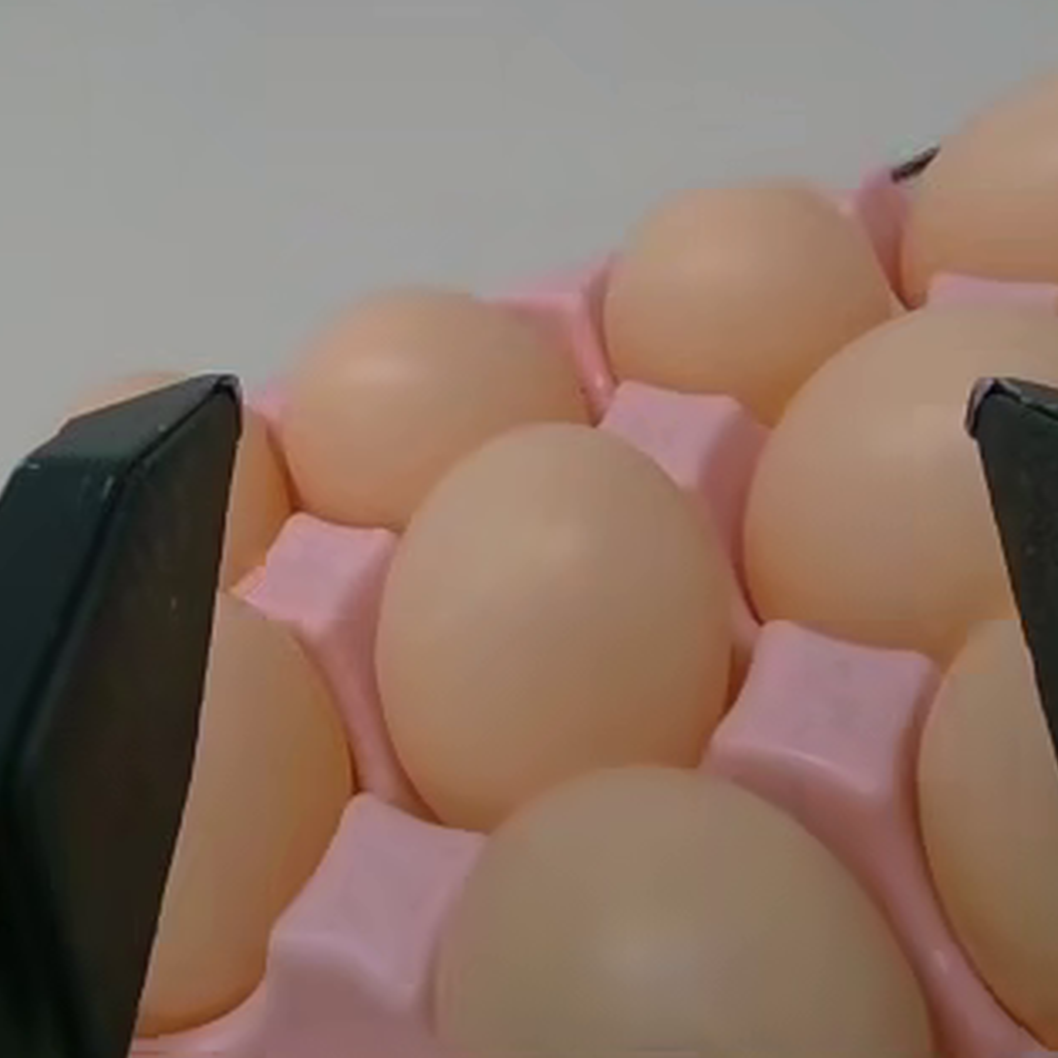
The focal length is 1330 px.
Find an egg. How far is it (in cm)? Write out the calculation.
Position in the image: (550, 614)
Edges: (378, 669), (724, 558)
Apparent size = √((724 - 378)² + (669 - 558)²) = 363 px
Physical size ≈ 3.9 cm
Distance from the camera = focal length · physical size / apparent size = 1330 · 3.9 / 363 = 14.3 cm
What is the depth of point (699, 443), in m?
0.161
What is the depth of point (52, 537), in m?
0.071
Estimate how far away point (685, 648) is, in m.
0.136
